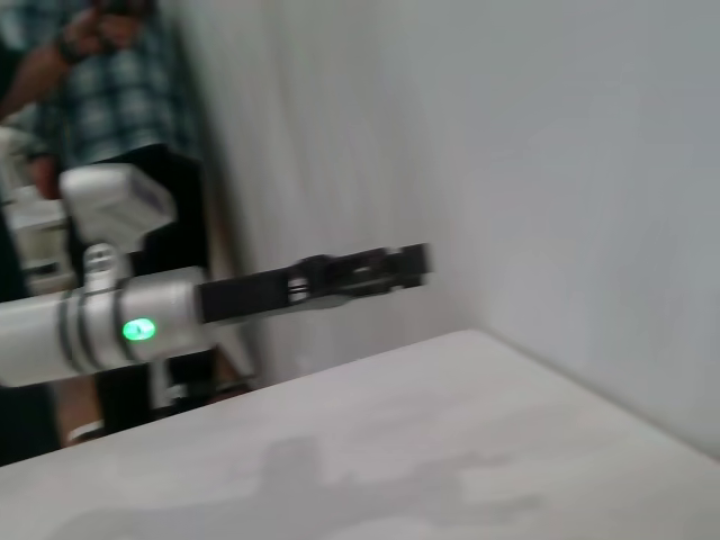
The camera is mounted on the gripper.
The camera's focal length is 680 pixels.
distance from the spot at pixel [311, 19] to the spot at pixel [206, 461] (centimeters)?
About 61.5 centimeters apart.
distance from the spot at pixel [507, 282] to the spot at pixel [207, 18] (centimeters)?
About 96.8 centimeters apart.
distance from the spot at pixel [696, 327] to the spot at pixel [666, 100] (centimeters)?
About 15.8 centimeters apart.
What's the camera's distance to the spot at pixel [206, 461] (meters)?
Around 0.599 meters.
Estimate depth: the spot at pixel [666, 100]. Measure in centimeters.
About 45.6 centimeters from the camera.
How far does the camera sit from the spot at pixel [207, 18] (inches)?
About 53.4 inches from the camera.
